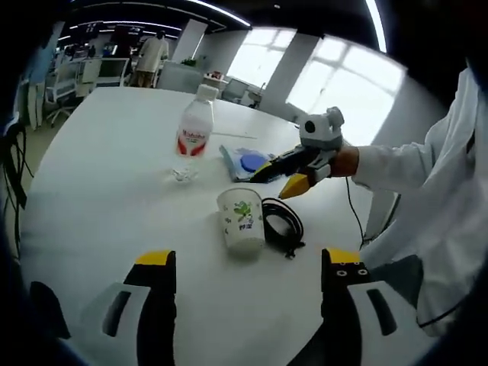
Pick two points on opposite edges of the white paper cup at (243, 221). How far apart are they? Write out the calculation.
Actual size ≈ 5.7 cm
Edge pixels: (221, 224), (262, 220)
Size in pixels = sqrt((262 - 221)^2 + (224 - 220)^2) = 41 px
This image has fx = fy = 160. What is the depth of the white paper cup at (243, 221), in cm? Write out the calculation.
Distance from the camera = focal length * actual size / size in pixels = 160 * 5.7 / 41 = 22.2 cm
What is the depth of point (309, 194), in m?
0.481
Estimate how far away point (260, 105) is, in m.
3.169
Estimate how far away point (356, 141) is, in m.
2.001
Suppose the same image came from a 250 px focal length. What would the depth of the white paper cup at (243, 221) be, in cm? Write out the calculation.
Distance from the camera = focal length * actual size / size in pixels = 250 * 5.7 / 41 = 34.8 cm
